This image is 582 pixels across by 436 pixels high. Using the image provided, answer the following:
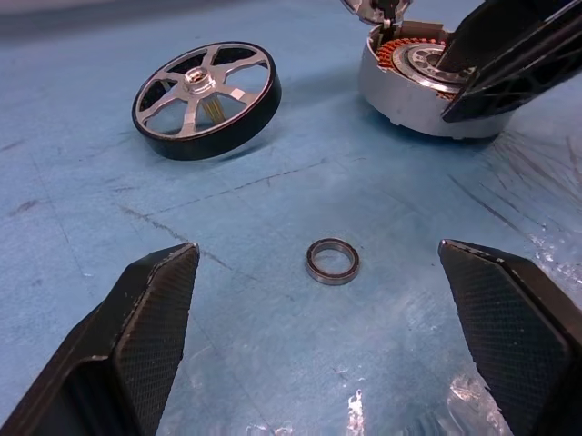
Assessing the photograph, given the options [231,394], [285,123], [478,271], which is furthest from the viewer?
[285,123]

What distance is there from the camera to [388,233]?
5.86 inches

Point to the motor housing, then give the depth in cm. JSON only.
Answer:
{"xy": [423, 85], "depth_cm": 17.2}

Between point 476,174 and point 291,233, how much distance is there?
99 mm

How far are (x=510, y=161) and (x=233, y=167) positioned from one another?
5.69 inches

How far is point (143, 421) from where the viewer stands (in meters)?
0.068

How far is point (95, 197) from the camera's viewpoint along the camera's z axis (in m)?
0.171

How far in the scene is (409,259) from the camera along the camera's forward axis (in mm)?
139

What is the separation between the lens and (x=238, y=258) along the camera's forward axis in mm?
142

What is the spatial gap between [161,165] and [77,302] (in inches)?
3.42

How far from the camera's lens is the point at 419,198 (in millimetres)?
164

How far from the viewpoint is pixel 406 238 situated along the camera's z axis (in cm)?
14.7

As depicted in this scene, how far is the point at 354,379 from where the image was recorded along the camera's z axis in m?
0.107

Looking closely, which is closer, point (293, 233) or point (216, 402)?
point (216, 402)

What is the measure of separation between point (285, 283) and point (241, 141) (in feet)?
0.288

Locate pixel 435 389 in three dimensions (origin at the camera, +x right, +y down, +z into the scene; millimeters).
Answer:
(42, 49, 104)

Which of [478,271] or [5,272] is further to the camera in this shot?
[5,272]

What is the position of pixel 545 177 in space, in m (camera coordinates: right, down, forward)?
(0.124, -0.022, 0.171)
